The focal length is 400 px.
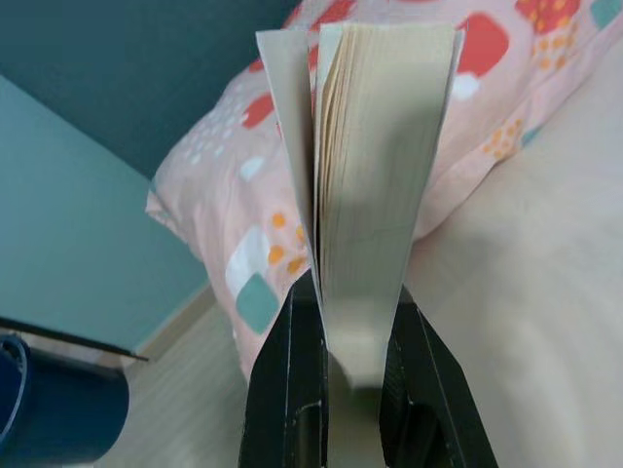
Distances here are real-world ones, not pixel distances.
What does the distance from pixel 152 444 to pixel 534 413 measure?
2.962 feet

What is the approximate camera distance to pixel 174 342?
101.2cm

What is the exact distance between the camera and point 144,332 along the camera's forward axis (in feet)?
3.16

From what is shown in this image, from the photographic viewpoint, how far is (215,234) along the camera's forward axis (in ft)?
1.18

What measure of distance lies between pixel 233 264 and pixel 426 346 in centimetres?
28.3

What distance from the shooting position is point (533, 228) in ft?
1.06

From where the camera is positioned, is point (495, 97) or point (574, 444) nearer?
point (574, 444)

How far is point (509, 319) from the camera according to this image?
29.3 centimetres

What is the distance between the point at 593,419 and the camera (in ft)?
0.79

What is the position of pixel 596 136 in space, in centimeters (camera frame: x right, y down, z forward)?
(24.3, -7.9, 34.0)

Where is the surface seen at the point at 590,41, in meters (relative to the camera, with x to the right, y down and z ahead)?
(0.254, -0.171, 0.363)

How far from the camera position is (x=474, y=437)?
61 millimetres

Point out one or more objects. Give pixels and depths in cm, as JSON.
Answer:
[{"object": "dark blue container", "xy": [58, 410], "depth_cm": 85.1}]

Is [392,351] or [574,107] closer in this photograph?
[392,351]

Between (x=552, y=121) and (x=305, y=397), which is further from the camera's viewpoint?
(x=552, y=121)

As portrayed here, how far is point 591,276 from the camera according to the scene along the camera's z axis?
283 mm

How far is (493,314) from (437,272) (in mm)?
57
